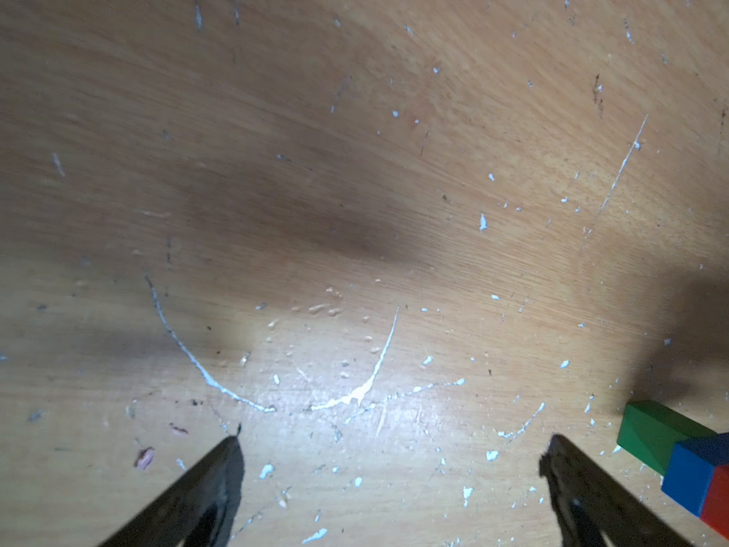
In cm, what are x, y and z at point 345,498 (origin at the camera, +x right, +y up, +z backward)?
(-0.9, -10.8, -15.7)

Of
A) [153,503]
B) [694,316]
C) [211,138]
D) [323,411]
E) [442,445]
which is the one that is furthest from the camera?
[694,316]

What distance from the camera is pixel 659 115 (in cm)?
17.2

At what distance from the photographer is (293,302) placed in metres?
0.133

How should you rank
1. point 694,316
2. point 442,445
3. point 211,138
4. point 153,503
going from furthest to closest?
1. point 694,316
2. point 442,445
3. point 211,138
4. point 153,503

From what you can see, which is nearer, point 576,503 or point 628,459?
point 576,503

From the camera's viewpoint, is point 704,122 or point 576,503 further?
point 704,122

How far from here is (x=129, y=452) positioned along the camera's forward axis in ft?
0.414

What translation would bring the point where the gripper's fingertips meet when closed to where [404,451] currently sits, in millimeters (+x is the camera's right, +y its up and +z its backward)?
(14, -38, -68)

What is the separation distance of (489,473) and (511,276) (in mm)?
117

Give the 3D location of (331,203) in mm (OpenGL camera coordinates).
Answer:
(-13, 27, -130)

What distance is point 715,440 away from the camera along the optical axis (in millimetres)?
175

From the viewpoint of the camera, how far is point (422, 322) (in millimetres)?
152

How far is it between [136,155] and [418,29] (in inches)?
4.55

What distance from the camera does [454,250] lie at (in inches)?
5.88

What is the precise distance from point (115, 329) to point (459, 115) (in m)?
0.160

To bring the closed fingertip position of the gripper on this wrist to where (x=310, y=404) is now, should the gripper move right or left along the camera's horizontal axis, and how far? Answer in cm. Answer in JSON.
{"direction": "left", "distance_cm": 3.2}

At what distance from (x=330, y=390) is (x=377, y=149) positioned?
10.4 centimetres

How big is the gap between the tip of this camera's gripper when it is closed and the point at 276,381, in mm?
63

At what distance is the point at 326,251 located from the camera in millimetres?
133

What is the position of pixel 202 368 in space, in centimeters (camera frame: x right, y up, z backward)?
(-6.4, -3.6, -12.8)

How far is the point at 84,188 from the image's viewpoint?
108 millimetres

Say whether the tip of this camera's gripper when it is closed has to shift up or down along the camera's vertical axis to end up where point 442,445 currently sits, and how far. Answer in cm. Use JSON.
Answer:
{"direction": "down", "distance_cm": 3.9}

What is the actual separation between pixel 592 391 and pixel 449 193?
170 mm

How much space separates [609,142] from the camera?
6.47 inches

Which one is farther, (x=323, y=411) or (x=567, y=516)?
(x=323, y=411)

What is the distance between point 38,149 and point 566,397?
27.3cm
